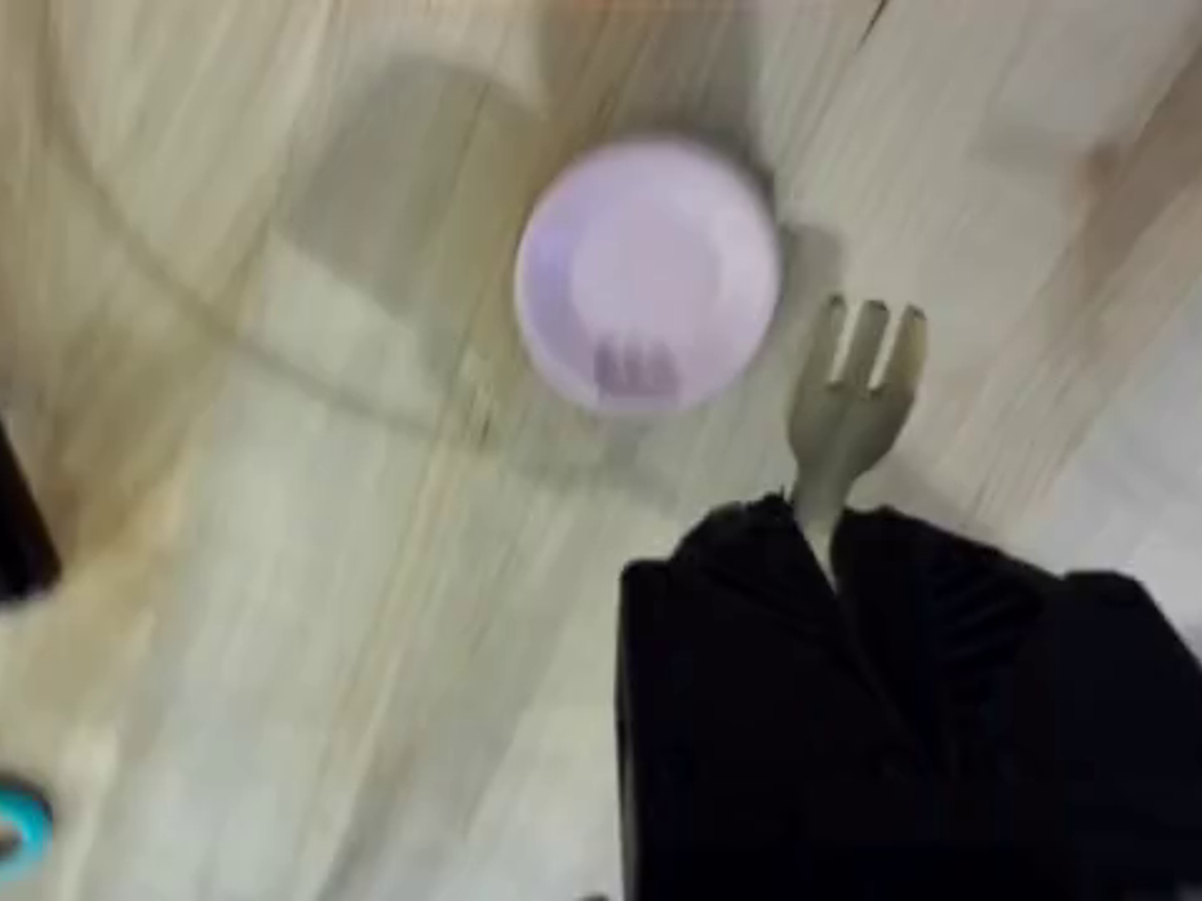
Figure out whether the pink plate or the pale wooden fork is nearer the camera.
The pale wooden fork.
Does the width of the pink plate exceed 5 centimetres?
Yes.
